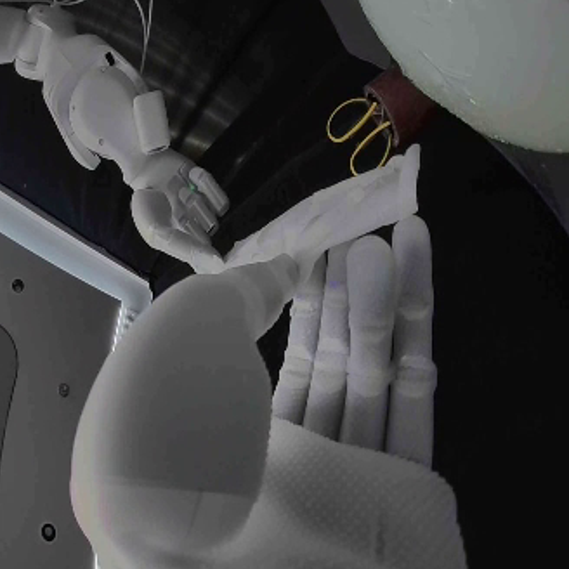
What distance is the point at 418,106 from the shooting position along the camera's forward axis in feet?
0.881

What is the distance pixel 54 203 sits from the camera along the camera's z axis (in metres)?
0.909

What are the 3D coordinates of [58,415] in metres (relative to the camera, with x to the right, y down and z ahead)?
(-1.049, 0.477, 0.697)

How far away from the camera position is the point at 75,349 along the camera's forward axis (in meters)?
0.891

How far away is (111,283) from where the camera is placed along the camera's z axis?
121.9cm

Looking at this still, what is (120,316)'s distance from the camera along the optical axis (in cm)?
119.8

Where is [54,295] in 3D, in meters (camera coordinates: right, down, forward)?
(-1.209, 0.018, 0.869)

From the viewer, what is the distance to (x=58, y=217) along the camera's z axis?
3.208 ft

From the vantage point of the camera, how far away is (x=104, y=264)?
1.214 meters

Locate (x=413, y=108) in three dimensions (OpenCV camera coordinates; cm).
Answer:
(18.0, -19.2, 27.0)

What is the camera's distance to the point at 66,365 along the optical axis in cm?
82.1

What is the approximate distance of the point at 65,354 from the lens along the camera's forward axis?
0.830 meters
